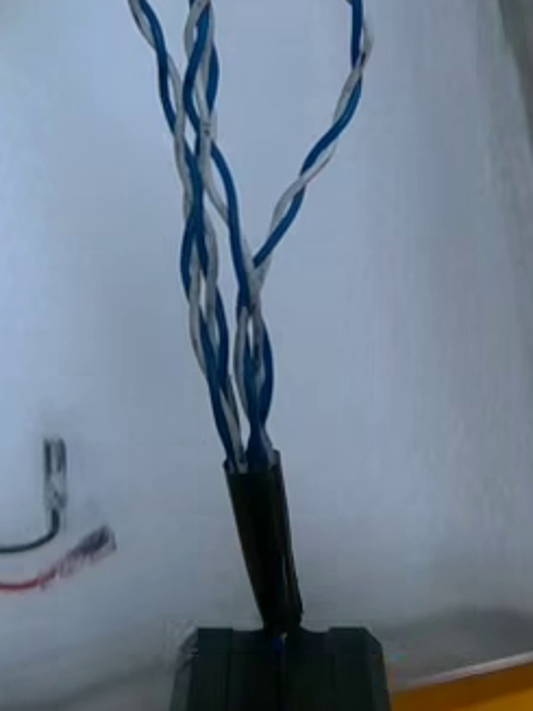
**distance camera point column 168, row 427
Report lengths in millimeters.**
Approximately 223 mm

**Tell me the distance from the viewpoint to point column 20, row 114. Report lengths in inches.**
Approximately 7.6 in

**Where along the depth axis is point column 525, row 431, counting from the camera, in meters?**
Approximately 0.225 m

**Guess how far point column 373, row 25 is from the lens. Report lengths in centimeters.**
Approximately 18.8 cm

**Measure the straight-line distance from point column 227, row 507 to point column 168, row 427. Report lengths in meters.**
Approximately 0.027 m

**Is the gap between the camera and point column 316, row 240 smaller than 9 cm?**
No

